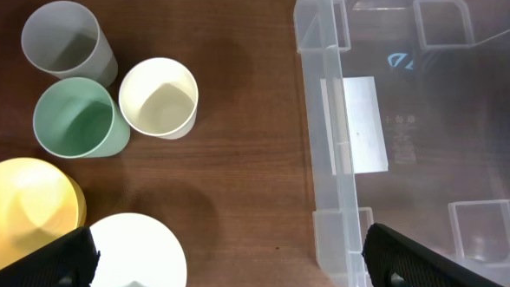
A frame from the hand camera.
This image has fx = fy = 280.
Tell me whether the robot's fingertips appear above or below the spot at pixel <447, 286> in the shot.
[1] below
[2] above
[2]

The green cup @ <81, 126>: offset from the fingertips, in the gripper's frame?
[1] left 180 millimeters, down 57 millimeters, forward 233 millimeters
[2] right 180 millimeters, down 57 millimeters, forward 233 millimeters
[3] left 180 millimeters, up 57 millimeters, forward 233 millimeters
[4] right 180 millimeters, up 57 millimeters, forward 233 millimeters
[1]

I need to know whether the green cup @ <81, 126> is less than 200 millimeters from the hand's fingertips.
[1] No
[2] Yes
[1]

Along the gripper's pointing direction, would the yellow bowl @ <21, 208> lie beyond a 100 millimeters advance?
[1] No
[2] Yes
[2]

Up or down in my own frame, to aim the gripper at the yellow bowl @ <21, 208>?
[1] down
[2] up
[1]

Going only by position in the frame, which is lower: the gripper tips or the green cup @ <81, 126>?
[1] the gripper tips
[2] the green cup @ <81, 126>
[1]

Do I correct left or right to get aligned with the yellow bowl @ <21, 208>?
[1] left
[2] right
[1]

